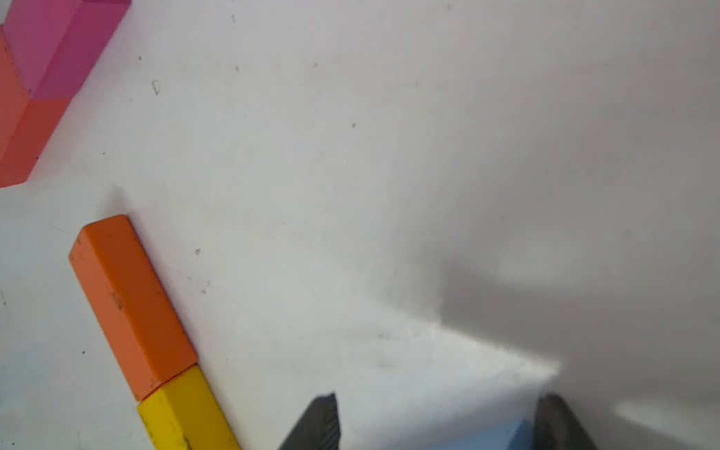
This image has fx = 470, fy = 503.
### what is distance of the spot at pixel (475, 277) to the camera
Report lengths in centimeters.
about 9.8 centimeters

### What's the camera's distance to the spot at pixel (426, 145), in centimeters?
about 9.4 centimeters

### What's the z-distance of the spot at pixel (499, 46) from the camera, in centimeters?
about 7.8 centimeters

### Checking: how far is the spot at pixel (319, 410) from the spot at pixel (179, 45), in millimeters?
about 102 millimeters

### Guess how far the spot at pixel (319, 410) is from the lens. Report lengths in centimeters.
about 9.7 centimeters

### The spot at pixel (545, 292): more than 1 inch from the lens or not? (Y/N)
Y

